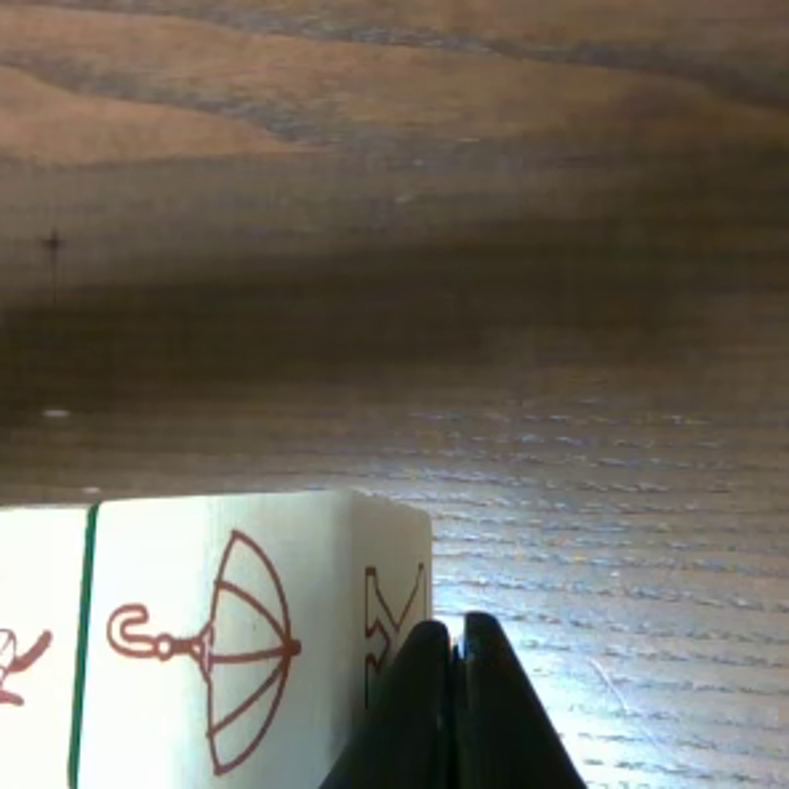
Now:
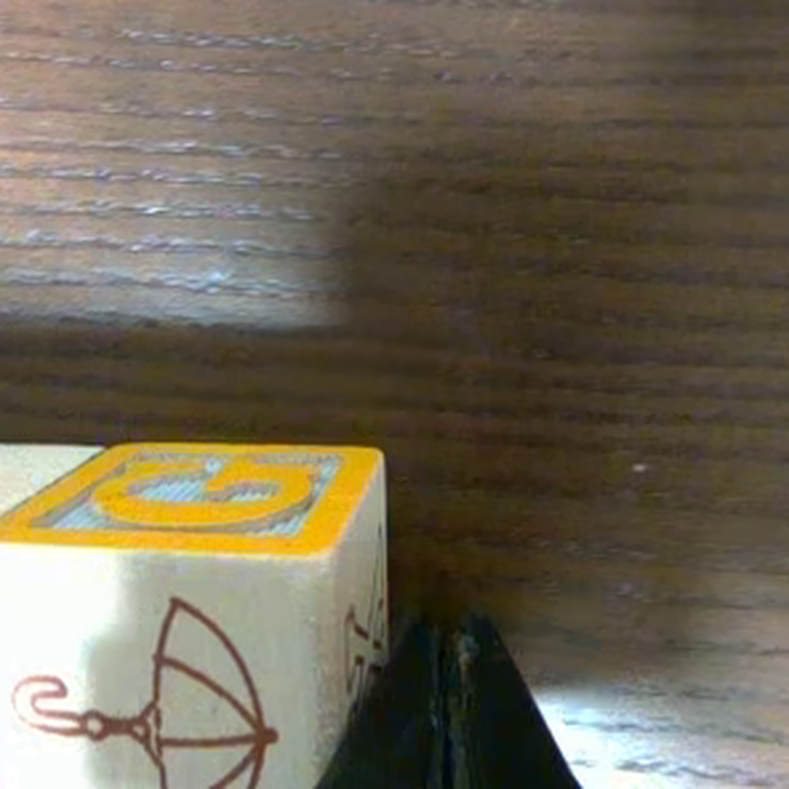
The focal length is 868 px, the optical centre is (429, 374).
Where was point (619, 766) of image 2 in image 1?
[619, 764]
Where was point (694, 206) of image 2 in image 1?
[634, 423]
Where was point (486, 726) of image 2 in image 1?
on the gripper
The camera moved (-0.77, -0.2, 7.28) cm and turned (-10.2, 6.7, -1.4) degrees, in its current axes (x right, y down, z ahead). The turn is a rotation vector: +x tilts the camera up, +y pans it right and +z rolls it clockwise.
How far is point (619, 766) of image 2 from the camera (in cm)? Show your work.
In image 1: (619, 764)
Lens distortion: small
Corrected for the turn = (619, 764) rotated by (10.2, -6.7, 1.4) degrees = (500, 588)
Parallax in y = 588 − 766 = -178 px
Pixels from centre = 588 − 374 = 214 px
Depth = (focal length × move down − pixels from centre × move ahead) / parallax = (868 × (-0.2) − 214 × 7.28) / (-178) = (-173.6 − 1557.92) / (-178) = -1731.52 / (-178) = 9.7 cm
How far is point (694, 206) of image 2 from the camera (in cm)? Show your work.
In image 1: (634, 423)
Lens distortion: small
Corrected for the turn = (634, 423) rotated by (10.2, -6.7, 1.4) degrees = (530, 272)
Parallax in x = 530 − 694 = -164 px
Pixels from centre = 530 − 429 = 101 px
Depth = (focal length × move right − pixels from centre × move ahead) / parallax = (868 × (-0.77) − 101 × 7.28) / (-164) = (-668.36 − 735.28) / (-164) = -1403.64 / (-164) = 8.6 cm
